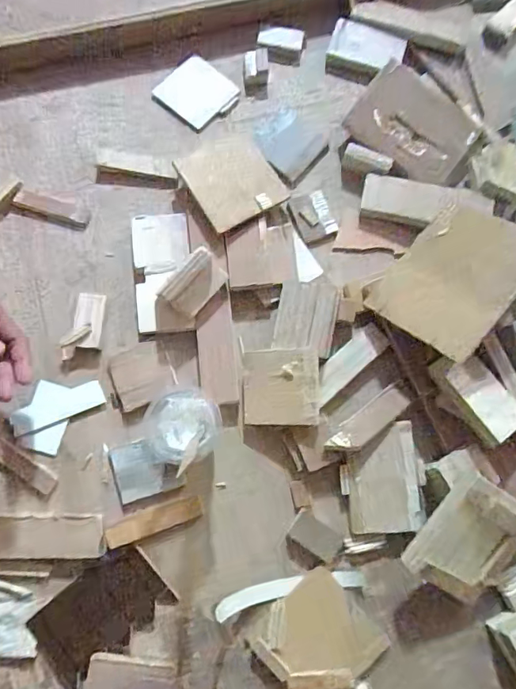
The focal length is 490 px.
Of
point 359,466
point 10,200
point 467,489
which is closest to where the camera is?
point 467,489

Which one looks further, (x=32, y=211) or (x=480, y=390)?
(x=32, y=211)

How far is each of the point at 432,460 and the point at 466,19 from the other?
586mm

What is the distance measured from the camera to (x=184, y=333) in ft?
1.847

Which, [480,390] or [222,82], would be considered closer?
[480,390]

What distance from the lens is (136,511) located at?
530 mm

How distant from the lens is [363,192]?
2.016 ft

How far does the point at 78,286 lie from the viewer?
0.591 m

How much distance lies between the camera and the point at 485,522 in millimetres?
489

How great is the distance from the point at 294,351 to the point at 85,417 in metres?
0.246

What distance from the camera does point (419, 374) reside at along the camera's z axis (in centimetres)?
53.4

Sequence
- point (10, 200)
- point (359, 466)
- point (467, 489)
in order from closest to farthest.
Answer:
point (467, 489) → point (359, 466) → point (10, 200)

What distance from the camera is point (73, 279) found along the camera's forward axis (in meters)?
0.593

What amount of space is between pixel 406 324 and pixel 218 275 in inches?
8.40

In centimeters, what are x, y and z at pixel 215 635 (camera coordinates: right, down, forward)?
(-4.4, 30.6, 51.5)

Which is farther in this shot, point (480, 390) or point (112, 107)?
point (112, 107)

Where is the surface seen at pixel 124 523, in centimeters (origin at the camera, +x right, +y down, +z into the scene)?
(-14.3, 19.1, 52.5)

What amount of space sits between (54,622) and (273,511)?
0.833 ft

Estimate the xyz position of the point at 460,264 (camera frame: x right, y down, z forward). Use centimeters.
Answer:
(22.1, -8.8, 53.5)

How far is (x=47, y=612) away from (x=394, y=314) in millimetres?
486

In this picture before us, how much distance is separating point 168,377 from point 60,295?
0.168m

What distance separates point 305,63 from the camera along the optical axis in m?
0.667

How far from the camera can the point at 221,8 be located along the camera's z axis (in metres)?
0.649
